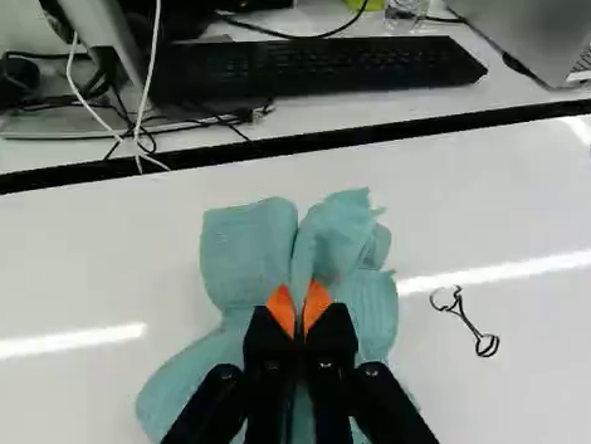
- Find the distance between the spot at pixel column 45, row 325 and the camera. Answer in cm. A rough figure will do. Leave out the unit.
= 24
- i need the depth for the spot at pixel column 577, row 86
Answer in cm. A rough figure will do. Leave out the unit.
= 43
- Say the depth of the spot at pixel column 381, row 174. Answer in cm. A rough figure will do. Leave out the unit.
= 34
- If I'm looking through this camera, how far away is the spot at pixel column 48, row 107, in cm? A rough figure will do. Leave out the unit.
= 36
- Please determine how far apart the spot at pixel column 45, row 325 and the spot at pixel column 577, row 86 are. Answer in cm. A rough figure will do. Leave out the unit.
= 69
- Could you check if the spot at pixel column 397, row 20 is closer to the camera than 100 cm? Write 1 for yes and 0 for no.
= 1
